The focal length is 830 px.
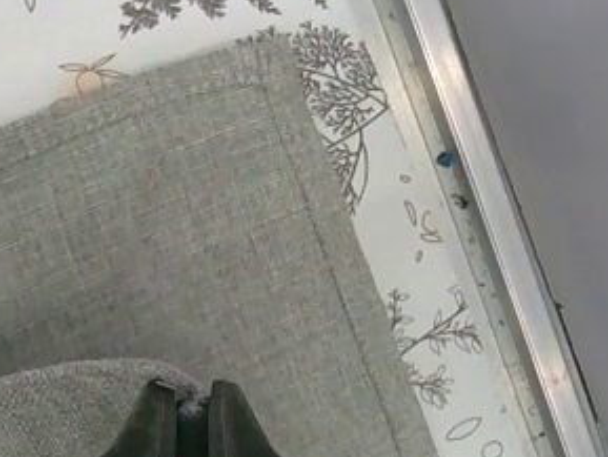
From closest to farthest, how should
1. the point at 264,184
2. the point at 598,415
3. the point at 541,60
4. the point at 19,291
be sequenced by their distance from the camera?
the point at 19,291 < the point at 264,184 < the point at 541,60 < the point at 598,415

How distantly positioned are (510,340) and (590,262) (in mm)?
33

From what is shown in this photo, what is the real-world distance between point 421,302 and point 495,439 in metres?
0.046

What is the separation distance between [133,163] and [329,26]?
0.063 m

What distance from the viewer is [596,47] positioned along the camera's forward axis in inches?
8.67

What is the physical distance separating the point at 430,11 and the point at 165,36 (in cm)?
7.7

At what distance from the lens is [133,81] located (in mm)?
202

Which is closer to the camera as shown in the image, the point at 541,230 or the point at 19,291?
the point at 19,291

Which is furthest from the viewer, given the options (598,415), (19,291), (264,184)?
(598,415)

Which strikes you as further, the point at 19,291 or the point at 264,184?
the point at 264,184

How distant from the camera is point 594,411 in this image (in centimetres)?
25.7

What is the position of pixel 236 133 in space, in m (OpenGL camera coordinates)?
(-0.017, 0.024, -0.211)

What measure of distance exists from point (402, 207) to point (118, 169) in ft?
0.252

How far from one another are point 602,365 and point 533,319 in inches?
1.28

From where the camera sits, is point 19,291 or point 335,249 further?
point 335,249

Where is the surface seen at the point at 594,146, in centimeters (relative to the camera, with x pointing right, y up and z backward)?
(7.7, 2.1, -23.4)

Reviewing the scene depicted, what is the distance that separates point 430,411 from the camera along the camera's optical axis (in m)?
0.230

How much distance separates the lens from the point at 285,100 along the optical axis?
8.50 inches

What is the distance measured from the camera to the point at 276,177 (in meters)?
0.215

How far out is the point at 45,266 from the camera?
0.196 meters

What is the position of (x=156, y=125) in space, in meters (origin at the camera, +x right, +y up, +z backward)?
(-0.037, 0.025, -0.204)

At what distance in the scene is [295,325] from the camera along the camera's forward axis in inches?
8.50

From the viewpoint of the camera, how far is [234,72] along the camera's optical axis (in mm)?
211
